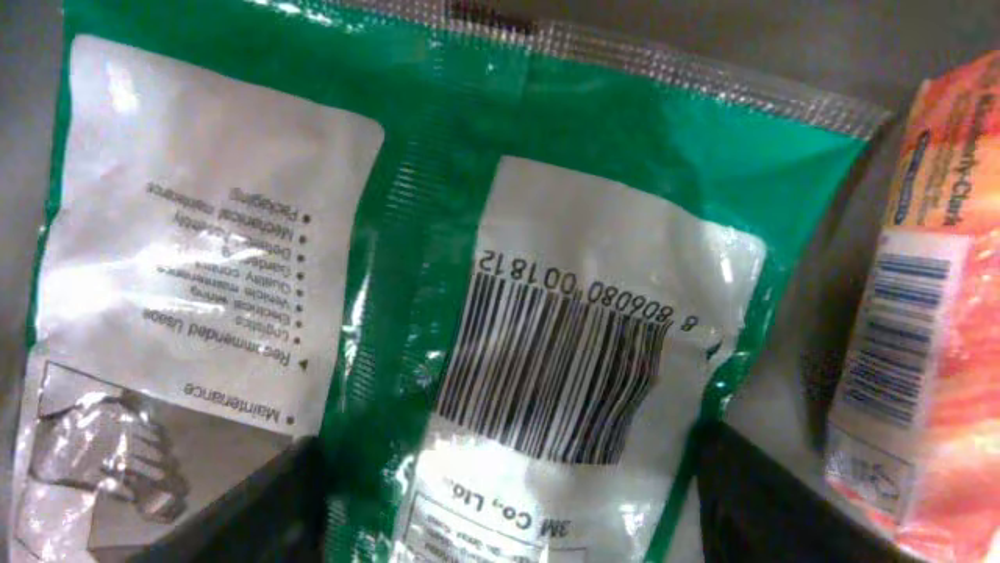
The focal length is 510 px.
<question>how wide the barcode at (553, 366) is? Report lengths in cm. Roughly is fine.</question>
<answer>Approximately 3 cm.</answer>
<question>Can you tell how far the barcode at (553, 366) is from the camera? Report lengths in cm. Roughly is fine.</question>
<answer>Approximately 8 cm.</answer>
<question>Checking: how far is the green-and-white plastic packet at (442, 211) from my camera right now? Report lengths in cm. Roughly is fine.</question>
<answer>Approximately 8 cm.</answer>
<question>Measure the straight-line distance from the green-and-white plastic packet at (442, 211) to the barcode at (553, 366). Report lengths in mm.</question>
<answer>Approximately 31 mm.</answer>
